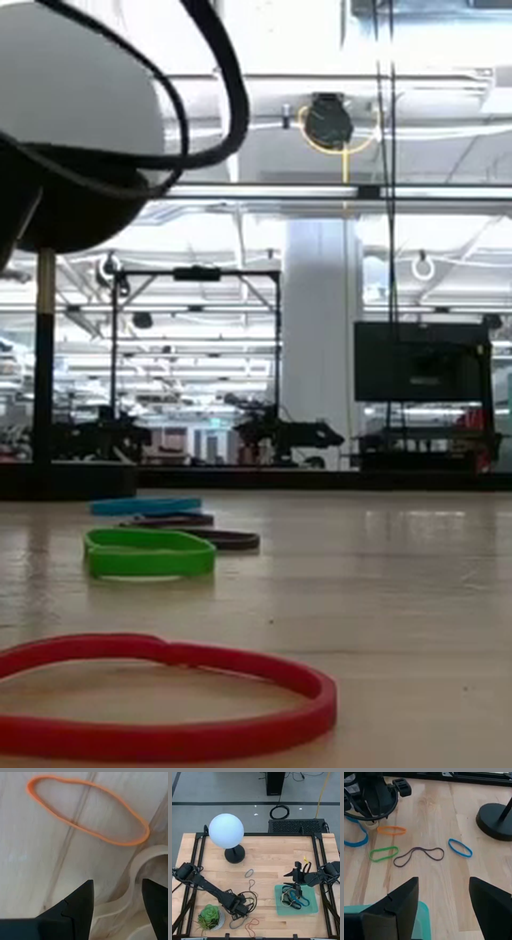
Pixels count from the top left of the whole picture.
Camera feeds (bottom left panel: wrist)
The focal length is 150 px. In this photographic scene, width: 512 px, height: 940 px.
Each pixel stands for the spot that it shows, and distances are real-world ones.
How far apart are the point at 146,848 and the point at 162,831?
15mm

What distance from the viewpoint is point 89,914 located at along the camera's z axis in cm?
8.7

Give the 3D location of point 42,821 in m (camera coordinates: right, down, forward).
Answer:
(-0.028, -0.023, 0.107)

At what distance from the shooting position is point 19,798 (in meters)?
0.104

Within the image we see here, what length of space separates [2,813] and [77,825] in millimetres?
52

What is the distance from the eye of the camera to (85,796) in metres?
0.096

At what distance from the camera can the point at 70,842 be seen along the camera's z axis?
0.109 m

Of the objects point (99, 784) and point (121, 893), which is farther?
point (121, 893)

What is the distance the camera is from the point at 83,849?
4.28 inches

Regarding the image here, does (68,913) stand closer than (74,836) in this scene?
Yes

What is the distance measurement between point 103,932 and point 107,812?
0.336ft

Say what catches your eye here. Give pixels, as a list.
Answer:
- wide tan band (162, 865)
- orange band (88, 811)

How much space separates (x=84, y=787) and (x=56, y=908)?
7.2 centimetres

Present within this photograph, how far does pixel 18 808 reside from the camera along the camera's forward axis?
10.6cm

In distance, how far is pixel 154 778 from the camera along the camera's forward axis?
0.086m

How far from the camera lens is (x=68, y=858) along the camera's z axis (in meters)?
0.113

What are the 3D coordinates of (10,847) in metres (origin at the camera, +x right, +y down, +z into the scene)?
(-0.053, -0.006, 0.118)
